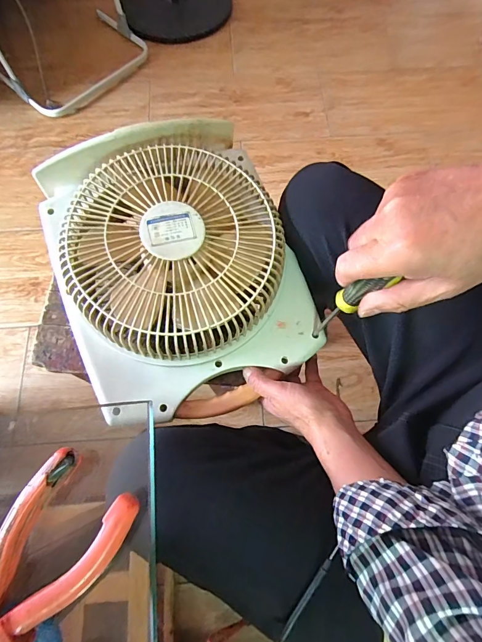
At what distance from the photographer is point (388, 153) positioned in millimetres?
1043

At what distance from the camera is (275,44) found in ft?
3.94

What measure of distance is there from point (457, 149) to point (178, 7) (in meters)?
1.05

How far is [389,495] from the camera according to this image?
0.28 meters

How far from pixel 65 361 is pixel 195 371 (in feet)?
0.67

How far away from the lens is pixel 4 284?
90.8 cm

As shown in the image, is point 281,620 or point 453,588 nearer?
point 453,588

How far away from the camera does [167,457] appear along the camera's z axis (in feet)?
1.09

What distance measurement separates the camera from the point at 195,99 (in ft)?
3.66

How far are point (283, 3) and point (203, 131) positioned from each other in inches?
47.11

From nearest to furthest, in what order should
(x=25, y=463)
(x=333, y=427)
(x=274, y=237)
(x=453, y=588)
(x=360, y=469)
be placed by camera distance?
(x=453, y=588) < (x=360, y=469) < (x=333, y=427) < (x=274, y=237) < (x=25, y=463)

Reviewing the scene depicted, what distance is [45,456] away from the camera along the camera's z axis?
2.467ft

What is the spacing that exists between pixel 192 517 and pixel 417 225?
0.961 ft

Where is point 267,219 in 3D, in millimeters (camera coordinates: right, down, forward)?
(32, -122, 416)

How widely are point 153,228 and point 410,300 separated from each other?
27.5 centimetres

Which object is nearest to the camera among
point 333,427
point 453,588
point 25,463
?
point 453,588

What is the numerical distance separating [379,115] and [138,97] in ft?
2.52

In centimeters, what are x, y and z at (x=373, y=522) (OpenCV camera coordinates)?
(10.3, 15.6, 26.9)

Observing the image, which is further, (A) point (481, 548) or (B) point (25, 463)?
(B) point (25, 463)

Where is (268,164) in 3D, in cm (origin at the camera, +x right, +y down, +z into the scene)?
(8.2, -47.1, 104.2)

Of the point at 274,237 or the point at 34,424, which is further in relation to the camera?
the point at 34,424

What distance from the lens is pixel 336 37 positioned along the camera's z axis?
120.1cm

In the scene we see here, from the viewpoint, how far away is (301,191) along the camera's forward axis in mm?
422
